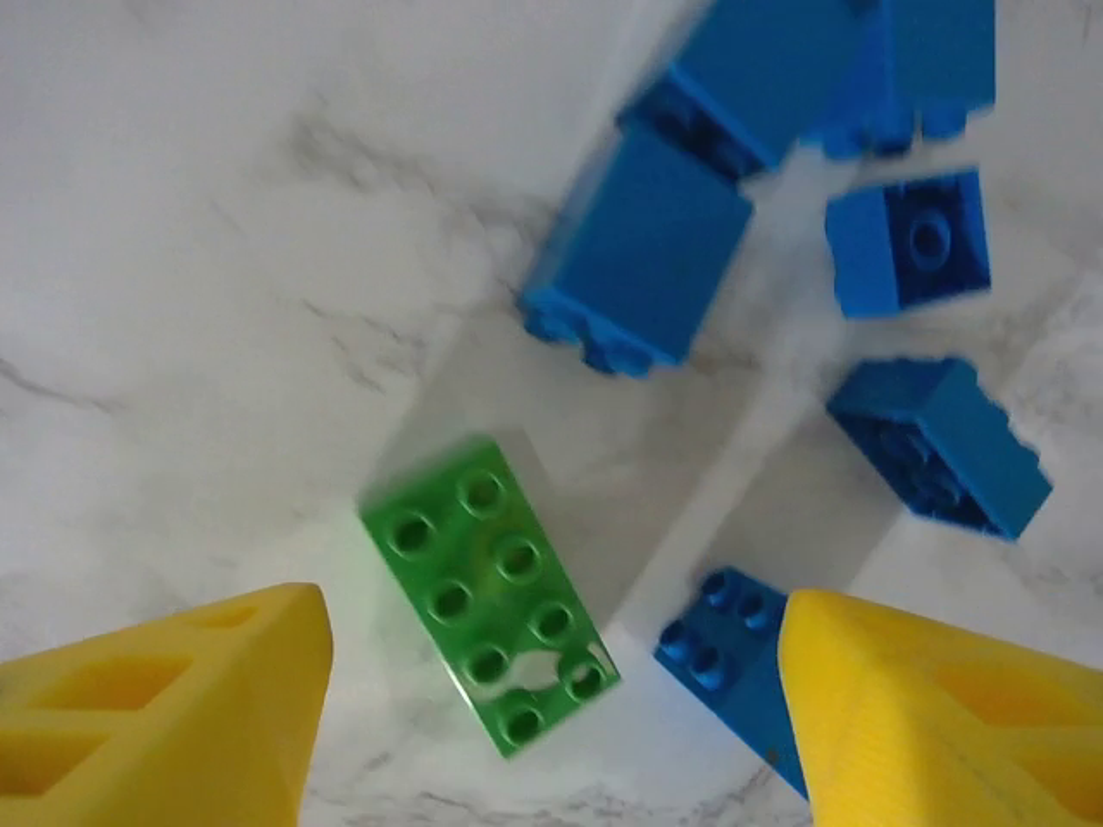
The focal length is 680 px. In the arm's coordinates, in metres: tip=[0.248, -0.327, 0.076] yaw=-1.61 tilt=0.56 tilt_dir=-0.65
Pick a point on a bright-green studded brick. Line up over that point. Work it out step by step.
Bright-green studded brick: pixel (488, 595)
Spot straight below the gripper: (481, 541)
Error right in the image ≈ 0.001 m
Error up in the image ≈ -0.011 m
Image right, in the arm's axes = (cos(yaw), sin(yaw)) = (cos(-1.61), sin(-1.61)) = (-0.039, -0.999)
Image up, in the arm's axes = (-sin(yaw), cos(yaw)) = (0.999, -0.039)
Move = error right × image right + error up × image up = 0.001 × (-0.039, -0.999) + (-0.011) × (0.999, -0.039) = (-0.011, -0.001) m
Target = tip + move = (0.248, -0.327) + (-0.011, -0.001) = (0.237, -0.328) m
Distance to move = √((-0.011)² + (-0.001)²) = 0.011 m
Lined up before moving (within 0.02 m)? 0.011 < 0.02, so yes
